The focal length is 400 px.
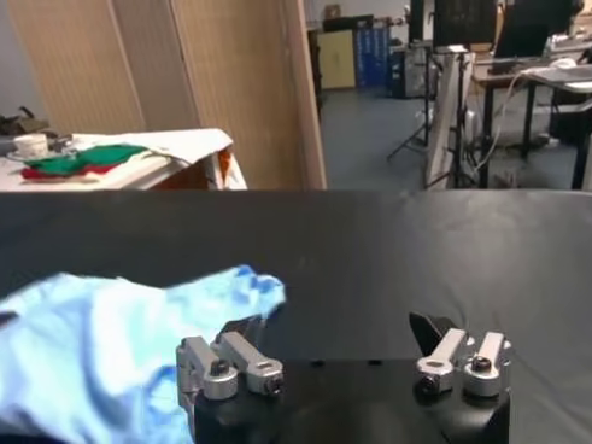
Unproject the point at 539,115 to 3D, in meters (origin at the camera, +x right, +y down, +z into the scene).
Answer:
(2.188, -0.958, 3.426)

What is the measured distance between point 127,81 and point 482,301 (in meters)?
2.293

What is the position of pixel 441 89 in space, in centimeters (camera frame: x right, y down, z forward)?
(93.2, -84.1, 247.9)

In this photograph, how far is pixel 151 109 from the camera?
2221 millimetres

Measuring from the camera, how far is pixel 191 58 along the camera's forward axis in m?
1.835

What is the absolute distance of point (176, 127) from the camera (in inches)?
83.62

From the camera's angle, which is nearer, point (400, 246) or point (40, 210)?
point (400, 246)

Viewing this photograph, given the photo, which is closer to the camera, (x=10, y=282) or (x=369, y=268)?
(x=369, y=268)

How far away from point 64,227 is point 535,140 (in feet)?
11.684

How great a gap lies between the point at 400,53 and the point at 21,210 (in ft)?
18.803

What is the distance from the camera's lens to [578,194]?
548mm

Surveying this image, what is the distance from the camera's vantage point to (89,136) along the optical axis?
1.123m

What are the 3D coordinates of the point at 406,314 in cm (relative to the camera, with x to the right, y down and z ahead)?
(10.8, 9.0, 37.9)

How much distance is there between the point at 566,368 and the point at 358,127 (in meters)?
4.442

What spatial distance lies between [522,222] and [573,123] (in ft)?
11.274

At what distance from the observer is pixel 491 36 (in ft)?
5.975

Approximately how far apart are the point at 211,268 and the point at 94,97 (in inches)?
82.16

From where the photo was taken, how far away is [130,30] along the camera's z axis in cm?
203.4

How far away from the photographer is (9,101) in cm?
352.0

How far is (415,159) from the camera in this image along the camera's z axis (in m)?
3.325

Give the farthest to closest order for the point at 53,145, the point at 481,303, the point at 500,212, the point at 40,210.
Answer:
the point at 53,145 → the point at 40,210 → the point at 500,212 → the point at 481,303

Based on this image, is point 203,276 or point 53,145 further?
point 53,145

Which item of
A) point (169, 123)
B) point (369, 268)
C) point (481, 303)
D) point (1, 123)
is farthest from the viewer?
point (1, 123)
